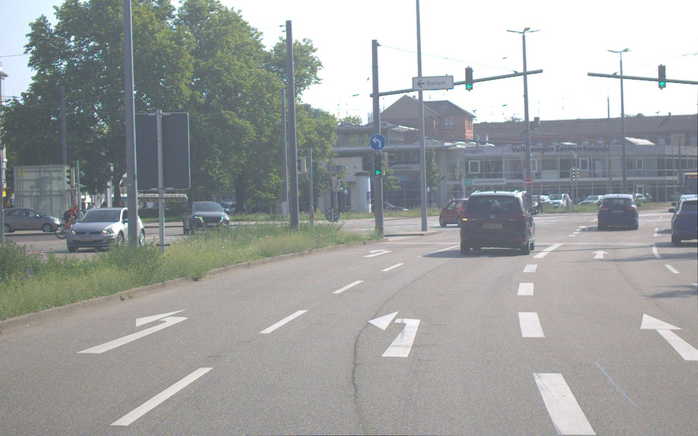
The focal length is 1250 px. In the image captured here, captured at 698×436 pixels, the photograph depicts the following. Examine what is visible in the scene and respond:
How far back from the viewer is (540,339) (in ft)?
45.1

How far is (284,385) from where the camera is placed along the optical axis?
33.9 ft

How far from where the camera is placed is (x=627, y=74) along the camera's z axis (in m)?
44.6

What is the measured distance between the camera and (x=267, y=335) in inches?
552

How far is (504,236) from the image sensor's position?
32.6 metres

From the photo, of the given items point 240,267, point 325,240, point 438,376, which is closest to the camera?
point 438,376

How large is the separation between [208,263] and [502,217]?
38.4ft

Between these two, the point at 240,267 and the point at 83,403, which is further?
the point at 240,267

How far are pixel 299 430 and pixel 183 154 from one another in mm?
18443

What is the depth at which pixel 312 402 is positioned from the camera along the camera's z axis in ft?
30.8

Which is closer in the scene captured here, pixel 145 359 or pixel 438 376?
pixel 438 376

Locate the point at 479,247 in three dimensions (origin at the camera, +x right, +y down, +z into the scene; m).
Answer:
(3.57, 0.92, 33.53)

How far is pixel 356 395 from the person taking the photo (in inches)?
383

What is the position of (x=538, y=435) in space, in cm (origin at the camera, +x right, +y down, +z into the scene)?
(127, 145, 822)

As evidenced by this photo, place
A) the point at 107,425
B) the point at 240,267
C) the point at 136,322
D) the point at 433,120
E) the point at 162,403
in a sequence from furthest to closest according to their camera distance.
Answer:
the point at 433,120 > the point at 240,267 > the point at 136,322 > the point at 162,403 > the point at 107,425

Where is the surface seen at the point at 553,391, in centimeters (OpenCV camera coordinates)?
(168, 143, 1011)

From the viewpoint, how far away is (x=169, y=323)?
604 inches

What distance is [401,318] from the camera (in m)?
16.1

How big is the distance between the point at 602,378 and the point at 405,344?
110 inches

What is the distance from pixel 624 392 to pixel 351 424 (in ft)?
8.82

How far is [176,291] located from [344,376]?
9928mm

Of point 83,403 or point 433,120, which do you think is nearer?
point 83,403

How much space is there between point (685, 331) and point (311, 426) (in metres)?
7.53
